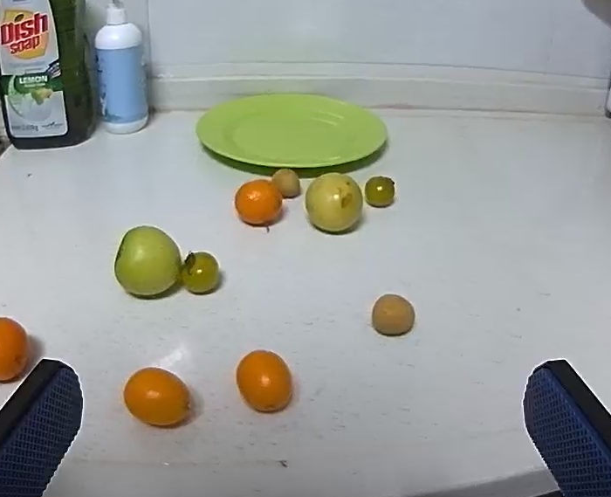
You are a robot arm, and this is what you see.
In this image, the depth of the point at <252, 287> is roughly 398 millimetres.
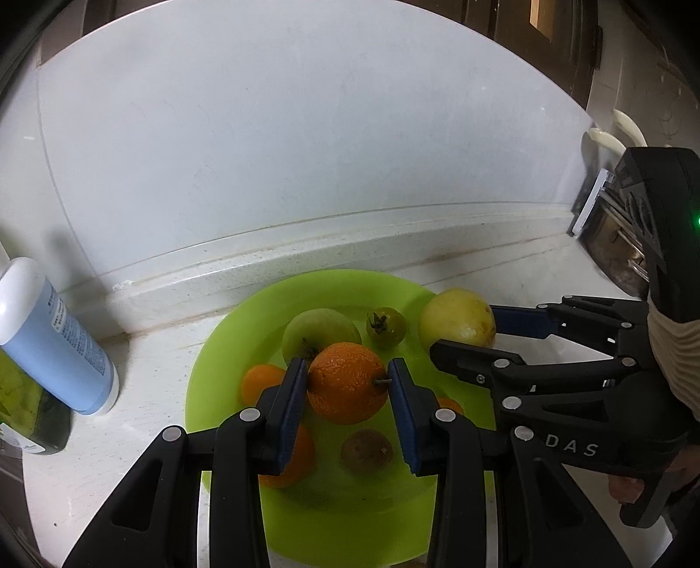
In this image, the depth of the point at <547, 157> is roughly 252 millimetres.
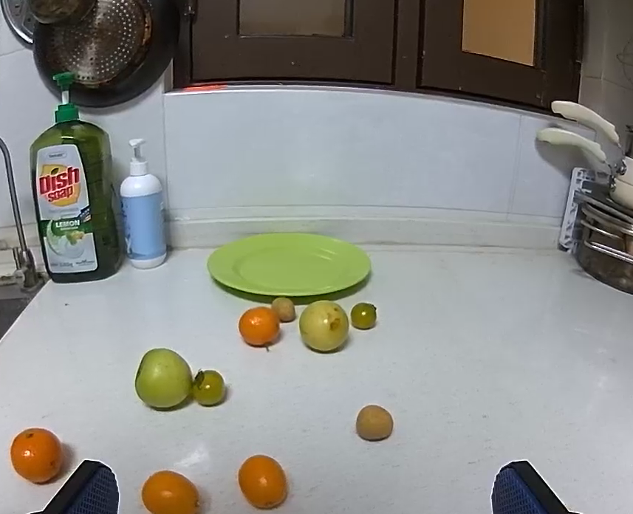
In this image, the depth of the point at <114, 371> is roughly 400 millimetres.
